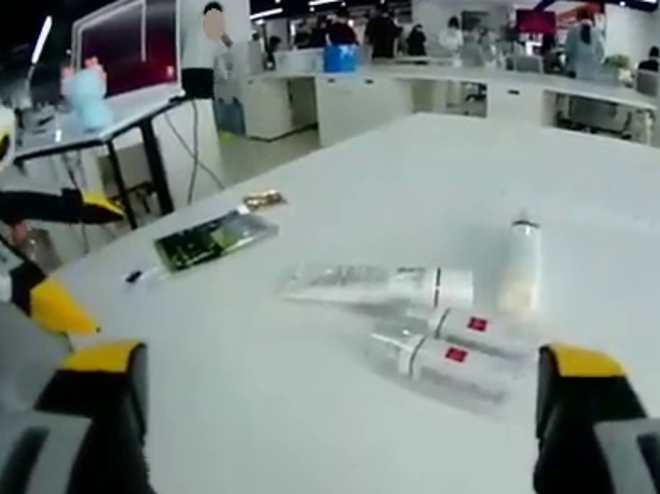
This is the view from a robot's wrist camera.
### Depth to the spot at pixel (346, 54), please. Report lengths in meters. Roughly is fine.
around 2.8 metres

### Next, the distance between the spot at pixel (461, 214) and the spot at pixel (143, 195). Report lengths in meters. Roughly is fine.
around 2.2 metres

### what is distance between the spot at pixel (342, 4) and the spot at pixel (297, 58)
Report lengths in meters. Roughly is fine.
around 2.3 metres

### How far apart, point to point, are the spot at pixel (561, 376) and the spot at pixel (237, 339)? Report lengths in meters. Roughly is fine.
around 0.3 metres

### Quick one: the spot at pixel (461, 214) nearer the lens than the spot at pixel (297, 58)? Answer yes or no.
yes

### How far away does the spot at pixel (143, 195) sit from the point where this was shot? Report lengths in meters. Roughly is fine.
around 2.1 metres

